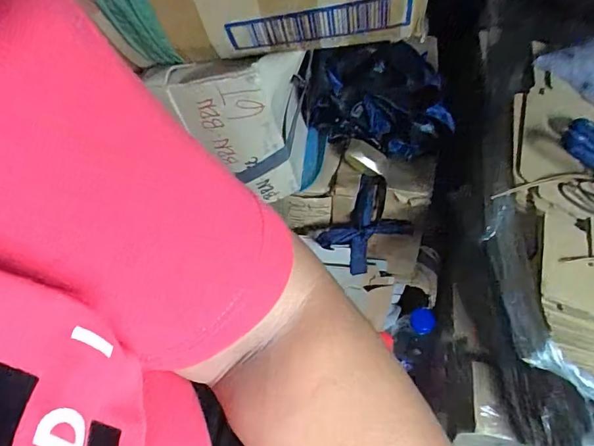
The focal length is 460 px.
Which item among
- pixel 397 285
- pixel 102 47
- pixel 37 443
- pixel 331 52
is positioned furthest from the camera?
pixel 397 285

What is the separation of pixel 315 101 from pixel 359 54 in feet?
0.236

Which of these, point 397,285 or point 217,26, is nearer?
point 217,26

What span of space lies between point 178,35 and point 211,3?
0.048 meters

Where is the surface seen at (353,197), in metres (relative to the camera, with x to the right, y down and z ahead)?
(0.064, -0.028, 0.514)

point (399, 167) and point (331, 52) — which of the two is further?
point (399, 167)

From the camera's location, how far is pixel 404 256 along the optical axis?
0.593 metres

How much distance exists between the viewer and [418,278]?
0.611m

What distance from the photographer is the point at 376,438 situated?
194mm

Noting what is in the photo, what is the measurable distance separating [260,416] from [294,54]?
332mm

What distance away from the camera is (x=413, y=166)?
54.0 centimetres

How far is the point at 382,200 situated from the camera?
0.515 meters

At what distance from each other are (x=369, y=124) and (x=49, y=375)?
1.497 ft

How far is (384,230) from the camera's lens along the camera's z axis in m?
0.527

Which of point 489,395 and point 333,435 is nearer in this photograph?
point 333,435

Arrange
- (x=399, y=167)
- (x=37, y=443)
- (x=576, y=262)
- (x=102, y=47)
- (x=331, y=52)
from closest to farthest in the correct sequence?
(x=37, y=443)
(x=102, y=47)
(x=576, y=262)
(x=331, y=52)
(x=399, y=167)

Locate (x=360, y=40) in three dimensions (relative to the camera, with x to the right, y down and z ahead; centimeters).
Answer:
(5.9, -17.0, 42.7)

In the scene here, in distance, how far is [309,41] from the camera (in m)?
0.418

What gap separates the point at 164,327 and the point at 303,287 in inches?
2.48

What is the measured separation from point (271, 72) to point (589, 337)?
325 millimetres

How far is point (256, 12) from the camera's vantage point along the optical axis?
0.378 meters

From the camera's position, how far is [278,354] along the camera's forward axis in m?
0.210

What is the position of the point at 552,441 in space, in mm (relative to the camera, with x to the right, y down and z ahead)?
(256, 219, 460)
